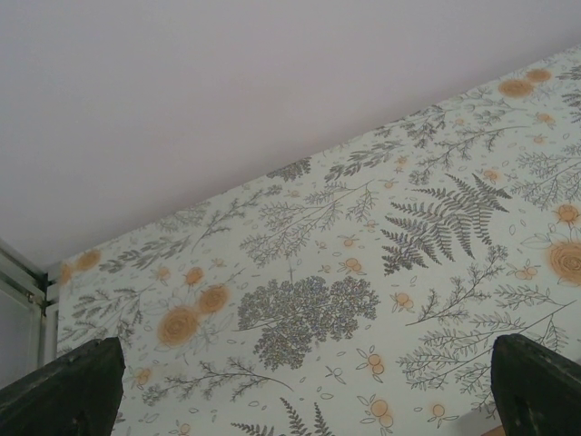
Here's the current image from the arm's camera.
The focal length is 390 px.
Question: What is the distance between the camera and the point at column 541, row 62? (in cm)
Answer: Roughly 52.0 centimetres

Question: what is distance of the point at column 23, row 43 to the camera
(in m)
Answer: Roughly 0.333 metres

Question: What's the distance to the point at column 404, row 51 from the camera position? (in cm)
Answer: Roughly 46.3 centimetres

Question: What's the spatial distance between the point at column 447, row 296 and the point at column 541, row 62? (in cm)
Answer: Roughly 38.9 centimetres

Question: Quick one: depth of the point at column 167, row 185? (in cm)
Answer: Roughly 47.1 centimetres

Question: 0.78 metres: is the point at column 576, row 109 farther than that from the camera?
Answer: No

